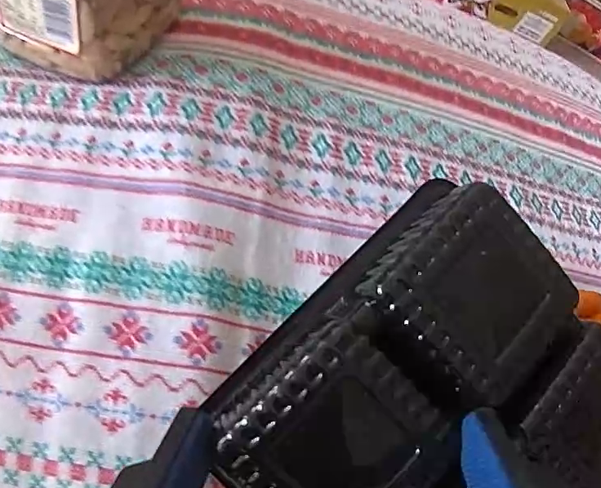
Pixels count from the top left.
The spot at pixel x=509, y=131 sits 0.31m from the camera.
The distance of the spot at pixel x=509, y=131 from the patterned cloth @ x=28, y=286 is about 0.30m.
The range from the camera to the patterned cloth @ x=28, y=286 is 0.19m.
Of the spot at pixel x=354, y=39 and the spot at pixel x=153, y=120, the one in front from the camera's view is the spot at pixel x=153, y=120.
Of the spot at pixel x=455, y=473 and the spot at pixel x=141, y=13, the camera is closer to the spot at pixel x=455, y=473.
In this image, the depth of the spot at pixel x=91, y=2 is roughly 0.20m.
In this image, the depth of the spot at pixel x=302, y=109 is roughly 0.27m.
